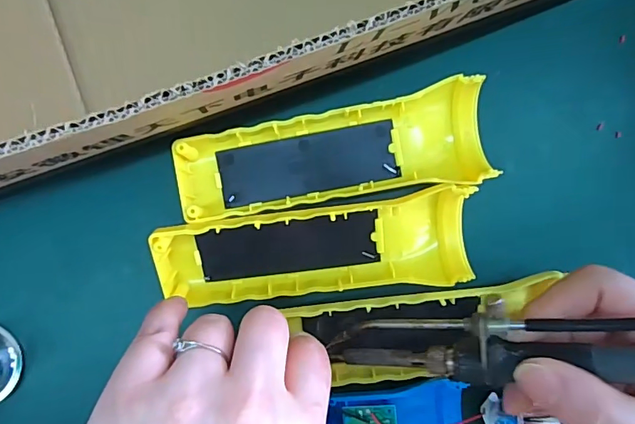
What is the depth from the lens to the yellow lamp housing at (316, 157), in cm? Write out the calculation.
Opposite edges: (175, 180), (479, 130)
Actual size across the view: about 15.6 cm
Apparent size = sqrt((479 - 175)^2 + (180 - 130)^2) = 308 px
Focal length: about 460 px
Depth = focal length * actual size / apparent size = 460 * 15.6 / 308 = 23.3 cm
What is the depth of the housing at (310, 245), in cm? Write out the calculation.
Opposite edges: (153, 261), (462, 233)
Actual size across the view: about 15.6 cm
Apparent size = sqrt((462 - 153)^2 + (261 - 233)^2) = 310 px
Depth = focal length * actual size / apparent size = 460 * 15.6 / 310 = 23.1 cm
